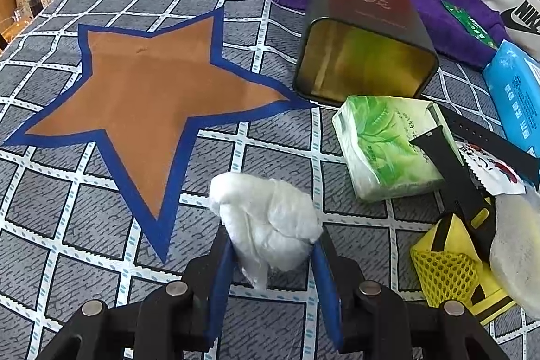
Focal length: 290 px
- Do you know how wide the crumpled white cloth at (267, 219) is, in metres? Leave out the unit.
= 0.036
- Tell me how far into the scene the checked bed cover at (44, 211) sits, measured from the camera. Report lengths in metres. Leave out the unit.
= 0.114
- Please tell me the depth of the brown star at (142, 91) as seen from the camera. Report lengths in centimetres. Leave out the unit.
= 16.2
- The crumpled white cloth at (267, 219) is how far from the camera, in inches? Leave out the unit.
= 4.3
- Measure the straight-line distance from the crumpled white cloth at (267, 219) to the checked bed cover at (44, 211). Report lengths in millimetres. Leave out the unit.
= 119
